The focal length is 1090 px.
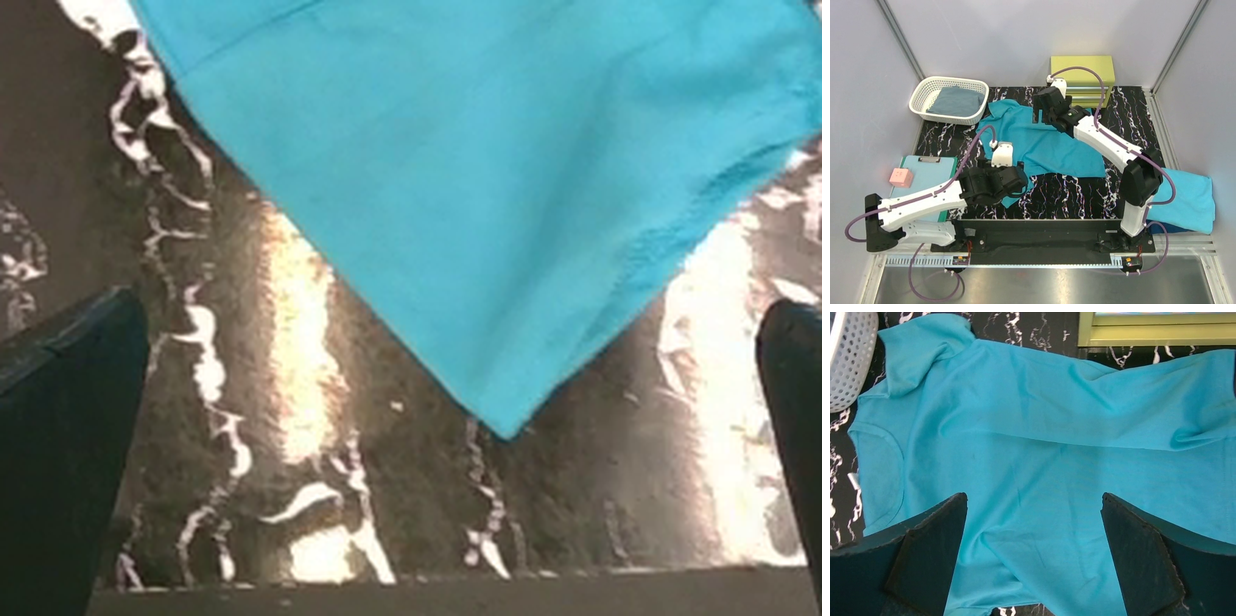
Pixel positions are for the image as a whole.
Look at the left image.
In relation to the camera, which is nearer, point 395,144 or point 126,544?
point 395,144

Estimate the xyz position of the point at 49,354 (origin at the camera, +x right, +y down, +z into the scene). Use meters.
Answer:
(-0.039, 0.005, 0.122)

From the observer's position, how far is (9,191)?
0.33 m

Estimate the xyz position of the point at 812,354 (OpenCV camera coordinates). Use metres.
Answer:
(0.048, 0.006, 0.130)

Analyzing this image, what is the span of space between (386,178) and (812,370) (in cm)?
19.8

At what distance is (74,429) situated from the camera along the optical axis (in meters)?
0.13

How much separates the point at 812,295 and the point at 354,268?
5.20 inches

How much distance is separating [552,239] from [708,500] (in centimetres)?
8.9

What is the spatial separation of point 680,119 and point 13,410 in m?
0.23

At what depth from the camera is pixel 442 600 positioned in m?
0.33

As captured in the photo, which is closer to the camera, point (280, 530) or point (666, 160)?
point (666, 160)

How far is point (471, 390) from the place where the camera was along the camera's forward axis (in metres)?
0.32

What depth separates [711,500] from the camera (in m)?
0.32

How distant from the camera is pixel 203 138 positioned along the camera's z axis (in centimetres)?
32.4

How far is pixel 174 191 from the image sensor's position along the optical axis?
1.073ft

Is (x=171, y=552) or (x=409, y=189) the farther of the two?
(x=171, y=552)

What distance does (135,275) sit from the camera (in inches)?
13.05
